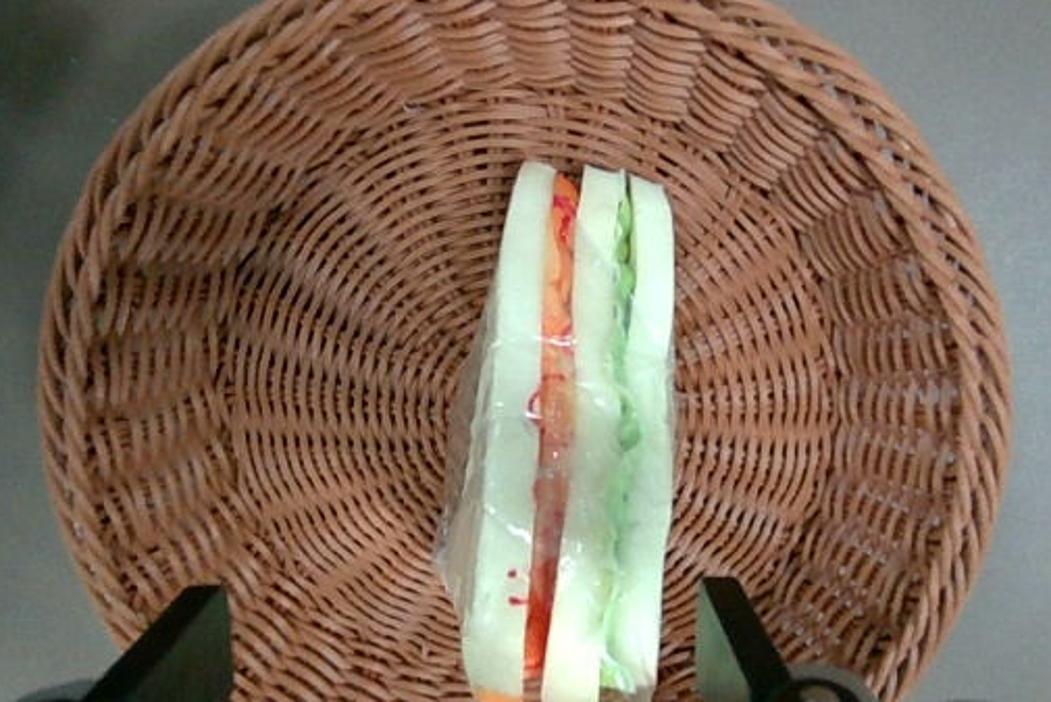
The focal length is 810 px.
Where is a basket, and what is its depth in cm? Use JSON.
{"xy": [271, 276], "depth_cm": 27.8}
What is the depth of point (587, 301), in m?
0.220
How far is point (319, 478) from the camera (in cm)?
29.3
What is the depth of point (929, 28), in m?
0.271
